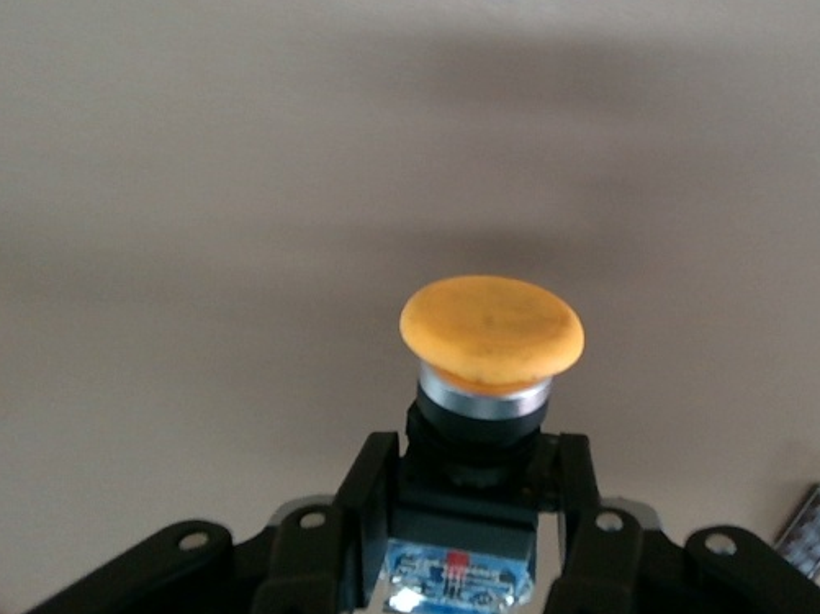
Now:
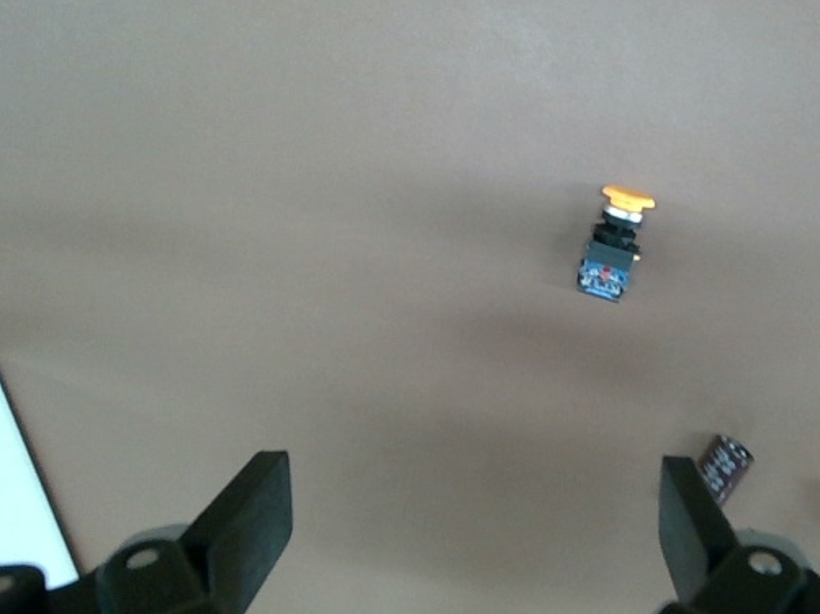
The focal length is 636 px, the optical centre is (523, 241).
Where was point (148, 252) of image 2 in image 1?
[52, 359]
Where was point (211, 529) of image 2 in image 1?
on the gripper
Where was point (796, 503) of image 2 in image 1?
out of view
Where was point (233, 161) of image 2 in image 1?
[138, 232]
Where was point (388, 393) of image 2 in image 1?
hidden
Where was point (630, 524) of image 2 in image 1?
hidden
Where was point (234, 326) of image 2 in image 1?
[191, 432]
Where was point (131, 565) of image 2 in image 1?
on the gripper
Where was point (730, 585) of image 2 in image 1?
on the gripper
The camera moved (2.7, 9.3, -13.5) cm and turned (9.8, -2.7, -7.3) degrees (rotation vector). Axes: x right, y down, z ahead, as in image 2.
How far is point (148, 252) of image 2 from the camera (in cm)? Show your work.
In image 1: (52, 359)
Lens distortion: small
Without the rotation = (52, 359) rotated by (-9.8, 2.7, 7.3) degrees = (62, 409)
Disparity in y = 409 − 252 = 157 px
Pixels from centre = 409 − 241 = 168 px
Depth = (focal length × move down − pixels from centre × move ahead) ÷ disparity = (636 × 9.3 − 168 × (-13.5)) ÷ 157 = (5914.8 − (-2268)) ÷ 157 = 8182.8 ÷ 157 = 52.1 cm
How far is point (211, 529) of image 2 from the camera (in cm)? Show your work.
In image 1: it moves with the camera, so can't triangulate
Estimated depth ≈ 11.6 cm
